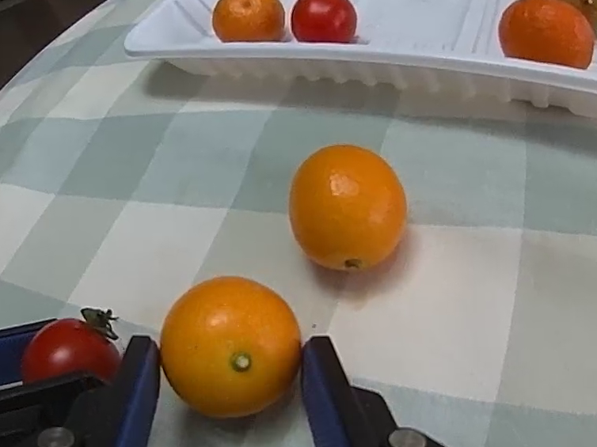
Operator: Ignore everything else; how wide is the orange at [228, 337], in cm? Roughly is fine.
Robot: Approximately 3 centimeters.
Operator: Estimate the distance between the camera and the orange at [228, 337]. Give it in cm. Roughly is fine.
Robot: Approximately 11 centimeters.
